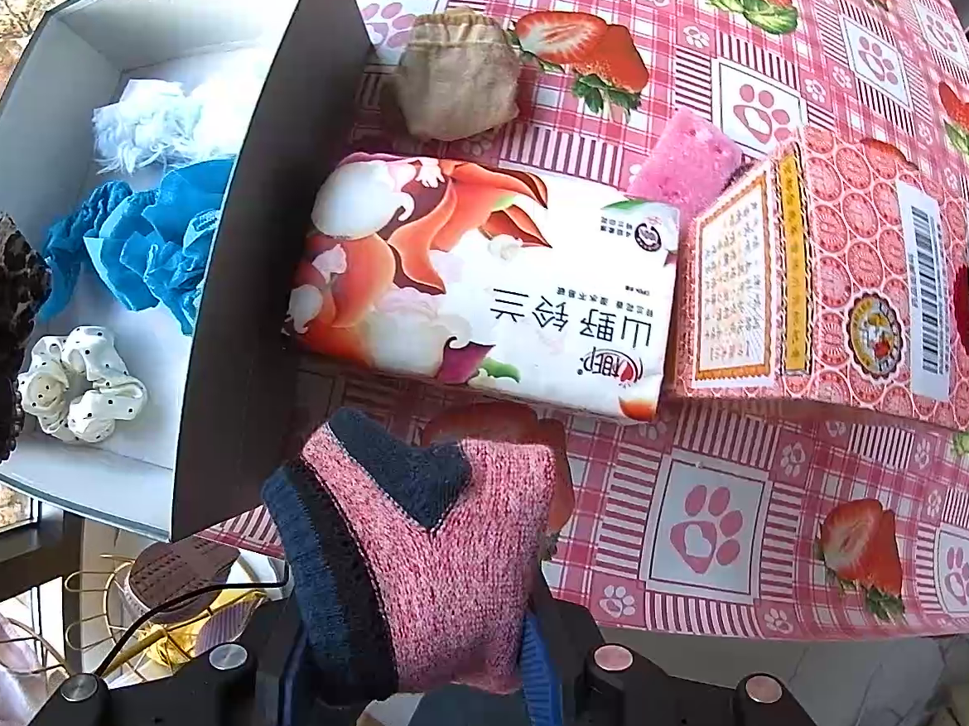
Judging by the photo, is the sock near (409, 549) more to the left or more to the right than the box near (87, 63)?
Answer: right
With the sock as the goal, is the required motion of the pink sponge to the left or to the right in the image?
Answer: left
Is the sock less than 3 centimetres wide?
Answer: no
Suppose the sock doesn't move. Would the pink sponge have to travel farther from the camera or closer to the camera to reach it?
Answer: closer
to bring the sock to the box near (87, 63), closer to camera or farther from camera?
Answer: farther
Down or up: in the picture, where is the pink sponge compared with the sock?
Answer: up
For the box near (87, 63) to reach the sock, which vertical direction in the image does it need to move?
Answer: down
